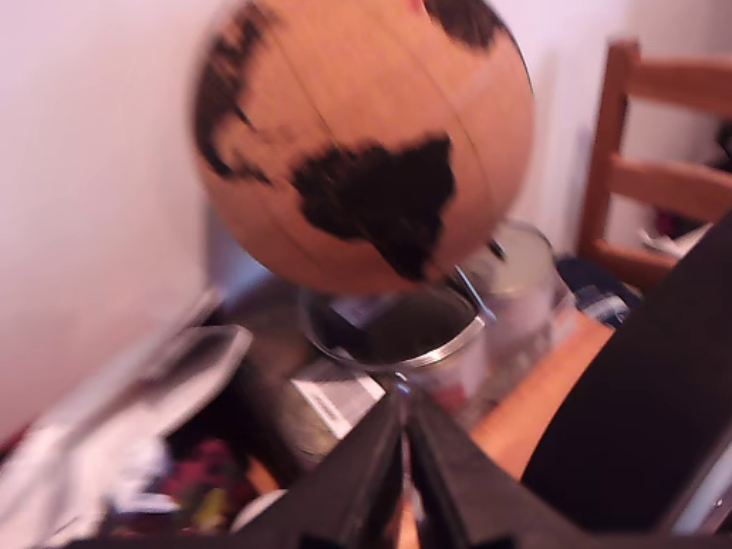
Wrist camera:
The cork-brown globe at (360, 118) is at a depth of 34.6 centimeters.
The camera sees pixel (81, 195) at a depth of 48.3 centimeters.
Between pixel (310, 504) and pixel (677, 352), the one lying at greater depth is pixel (677, 352).
